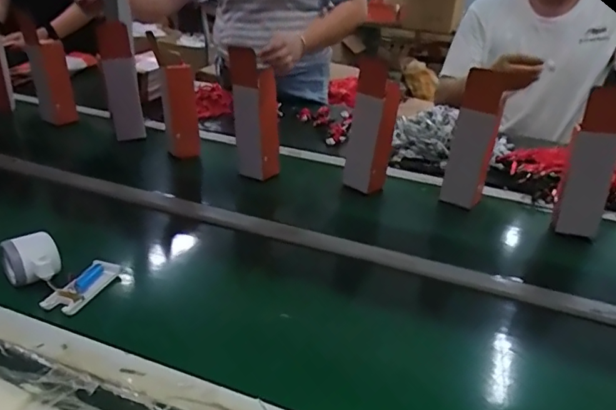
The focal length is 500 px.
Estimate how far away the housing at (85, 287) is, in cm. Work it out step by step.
Edge pixels: (48, 310), (107, 262)
Physical size ~ 9.4 cm
Size in the image = sqrt((107 - 48)**2 + (310 - 262)**2) = 76 px
Depth = focal length * physical size / size in the image = 500 * 9.4 / 76 = 61.8 cm
